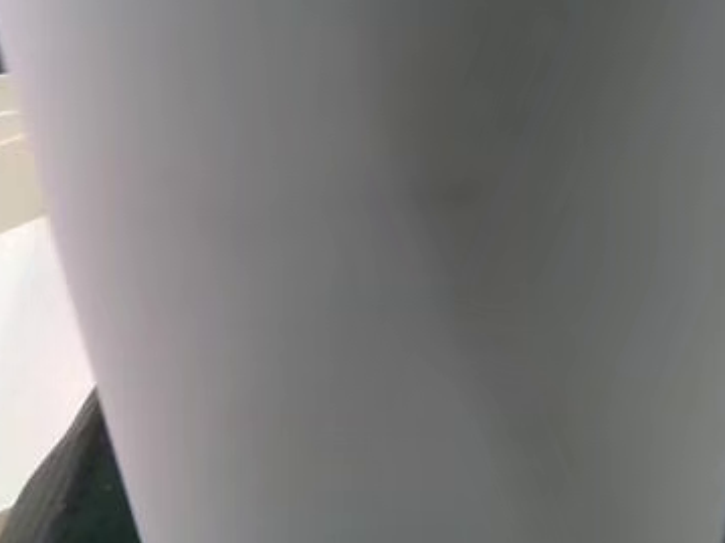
Prompt: what depth is pixel column 659, row 281 at
A rough figure will do.
Response: Approximately 5 centimeters

Prompt: Quick one: depth of pixel column 186, row 71? A rough figure will do.
Response: Approximately 4 centimeters

Prompt: Estimate the camera's range to pixel column 457, row 202. A rough figure will do.
Response: Approximately 5 centimeters

Prompt: how far apart pixel column 249, row 212 and pixel column 186, row 71
A rough figure will do.
Response: Approximately 1 centimeter

Prompt: Less than 7 centimeters between the lens and pixel column 649, row 95? Write 1 for yes and 0 for no.
Response: 1

Prompt: Range to pixel column 249, row 212? A rough figure will do.
Response: Approximately 5 centimeters

Prompt: In this photo, does pixel column 388, row 287 lie less than 2 centimeters from the point the shot was taken from? Write 1 for yes and 0 for no.
Response: 0

Prompt: Does the gap between the lens and pixel column 370, row 180 exceed 8.4 centimeters? Write 1 for yes and 0 for no.
Response: 0

